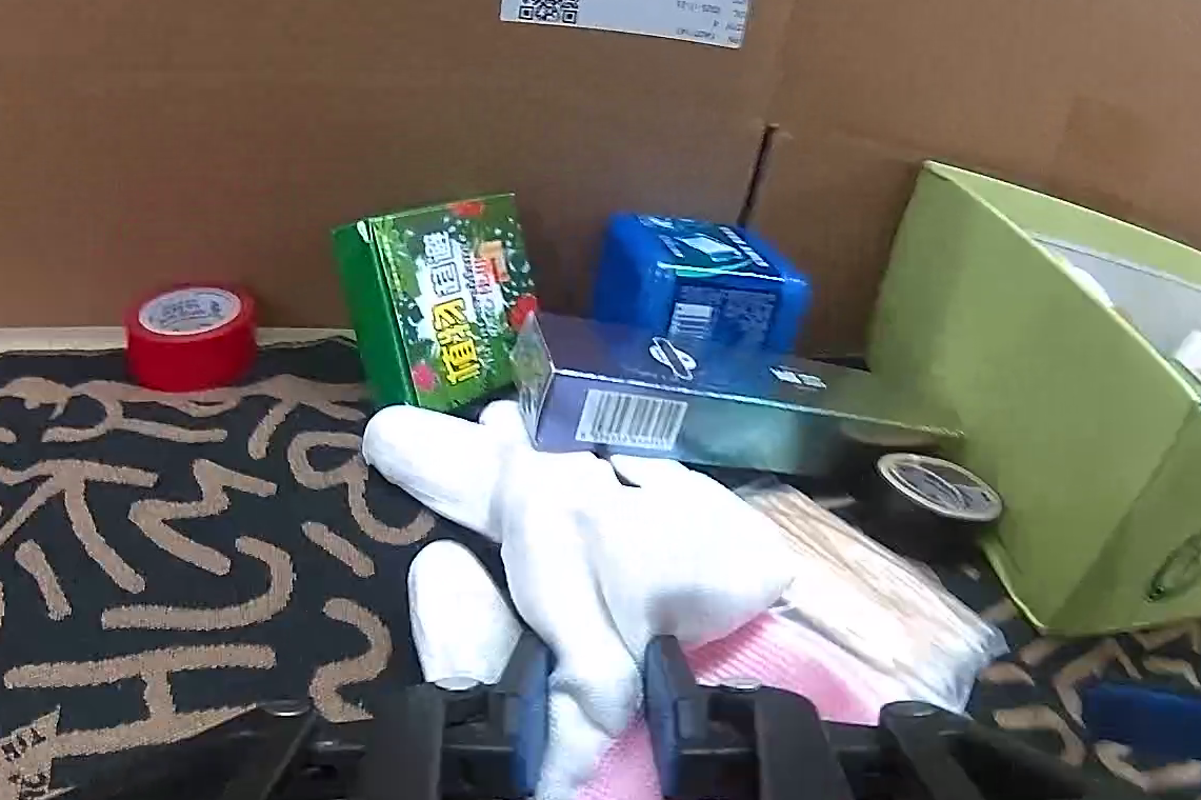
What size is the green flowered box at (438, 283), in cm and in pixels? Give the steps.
Real size: about 5.9 cm
Opposite edges: (419, 207), (468, 402)
Apparent size = sqrt((468 - 419)^2 + (402 - 207)^2) = 201 px
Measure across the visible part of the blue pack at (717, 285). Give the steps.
Real size: about 7.0 cm
Opposite edges: (599, 269), (809, 298)
Apparent size = sqrt((809 - 599)^2 + (298 - 269)^2) = 212 px
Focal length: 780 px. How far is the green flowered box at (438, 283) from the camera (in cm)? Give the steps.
Distance = focal length * real size / apparent size = 780 * 5.9 / 201 = 22.9 cm
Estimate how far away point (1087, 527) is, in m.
0.19
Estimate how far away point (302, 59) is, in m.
0.21
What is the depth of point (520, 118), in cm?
23.5
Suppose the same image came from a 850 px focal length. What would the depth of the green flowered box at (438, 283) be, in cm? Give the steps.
Distance = focal length * real size / apparent size = 850 * 5.9 / 201 = 25.0 cm
